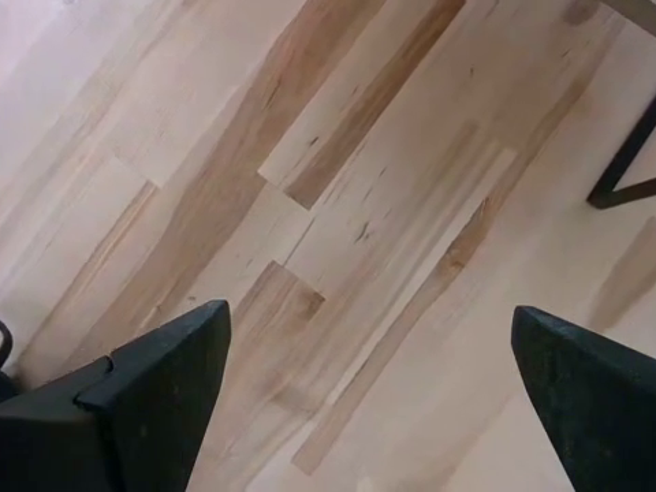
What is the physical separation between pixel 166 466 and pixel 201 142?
0.821ft

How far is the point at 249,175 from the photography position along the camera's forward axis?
0.29 m

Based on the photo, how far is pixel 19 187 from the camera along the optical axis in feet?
0.98

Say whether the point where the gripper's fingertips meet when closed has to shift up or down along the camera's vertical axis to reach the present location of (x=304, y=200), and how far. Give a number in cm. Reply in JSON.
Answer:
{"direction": "up", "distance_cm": 5.0}

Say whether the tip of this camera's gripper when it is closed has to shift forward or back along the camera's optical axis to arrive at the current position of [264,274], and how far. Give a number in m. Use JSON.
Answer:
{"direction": "forward", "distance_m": 0.179}

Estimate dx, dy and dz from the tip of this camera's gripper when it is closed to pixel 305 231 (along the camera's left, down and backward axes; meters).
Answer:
(0.027, -0.029, -0.179)

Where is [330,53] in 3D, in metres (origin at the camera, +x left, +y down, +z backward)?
(-0.001, -0.127, -0.294)

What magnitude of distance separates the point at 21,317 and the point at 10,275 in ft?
0.10

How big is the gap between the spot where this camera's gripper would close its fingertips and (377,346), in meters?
0.18

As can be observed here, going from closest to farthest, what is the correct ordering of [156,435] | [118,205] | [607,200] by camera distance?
1. [156,435]
2. [607,200]
3. [118,205]

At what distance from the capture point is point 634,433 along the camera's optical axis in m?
0.07

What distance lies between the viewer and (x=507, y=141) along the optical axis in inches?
11.25

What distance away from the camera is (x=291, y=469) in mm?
276

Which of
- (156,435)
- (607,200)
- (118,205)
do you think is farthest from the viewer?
(118,205)

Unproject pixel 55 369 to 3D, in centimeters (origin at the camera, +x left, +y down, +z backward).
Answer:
(17.8, 8.1, -29.0)

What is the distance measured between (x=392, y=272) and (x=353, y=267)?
0.084 feet

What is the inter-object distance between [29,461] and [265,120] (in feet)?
0.89

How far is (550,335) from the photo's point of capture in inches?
3.58

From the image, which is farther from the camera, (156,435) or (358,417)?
(358,417)

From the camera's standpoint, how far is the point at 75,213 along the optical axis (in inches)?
11.65

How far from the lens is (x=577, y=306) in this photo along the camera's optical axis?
0.28 m

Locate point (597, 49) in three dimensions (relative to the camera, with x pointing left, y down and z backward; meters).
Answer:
(-0.178, -0.129, -0.286)

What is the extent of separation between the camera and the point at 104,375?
66mm

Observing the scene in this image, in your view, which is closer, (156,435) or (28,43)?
(156,435)

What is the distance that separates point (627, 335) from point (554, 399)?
236 mm
